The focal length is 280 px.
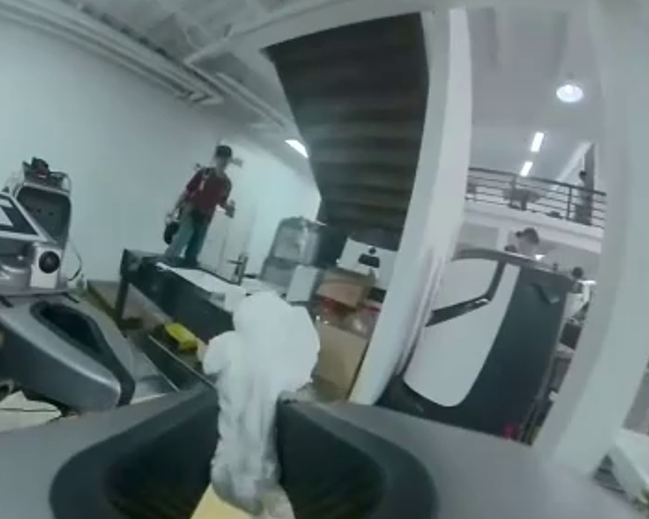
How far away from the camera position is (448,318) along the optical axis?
144.4cm

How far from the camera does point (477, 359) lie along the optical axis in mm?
1325

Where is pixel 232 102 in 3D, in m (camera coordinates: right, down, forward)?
(-1.053, -1.954, 3.037)

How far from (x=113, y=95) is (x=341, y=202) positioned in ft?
9.089

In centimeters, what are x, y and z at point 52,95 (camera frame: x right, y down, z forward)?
(-235.6, -154.4, 152.9)

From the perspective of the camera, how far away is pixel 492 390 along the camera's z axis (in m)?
1.262

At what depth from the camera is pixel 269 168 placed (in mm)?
4266

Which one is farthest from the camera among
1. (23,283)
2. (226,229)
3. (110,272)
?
(226,229)

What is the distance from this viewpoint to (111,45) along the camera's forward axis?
1.637 m

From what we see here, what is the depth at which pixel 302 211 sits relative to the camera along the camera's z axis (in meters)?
5.274

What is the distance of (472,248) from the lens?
1.465 meters

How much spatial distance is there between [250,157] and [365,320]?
10.237 feet

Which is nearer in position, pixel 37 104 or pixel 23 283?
pixel 23 283

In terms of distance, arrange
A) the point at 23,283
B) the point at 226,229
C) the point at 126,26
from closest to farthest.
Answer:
the point at 23,283, the point at 126,26, the point at 226,229

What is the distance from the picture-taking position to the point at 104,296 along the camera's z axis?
2.080 meters

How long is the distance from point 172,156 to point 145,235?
3.308ft

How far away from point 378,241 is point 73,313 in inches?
80.98

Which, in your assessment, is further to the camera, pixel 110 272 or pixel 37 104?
pixel 110 272

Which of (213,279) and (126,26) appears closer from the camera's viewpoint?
(213,279)

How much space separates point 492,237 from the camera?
581.8 cm

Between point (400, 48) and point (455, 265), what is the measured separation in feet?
4.937

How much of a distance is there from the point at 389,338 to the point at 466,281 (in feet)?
1.642

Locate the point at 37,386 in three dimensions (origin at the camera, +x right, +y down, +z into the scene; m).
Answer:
(-0.143, 0.071, 0.090)
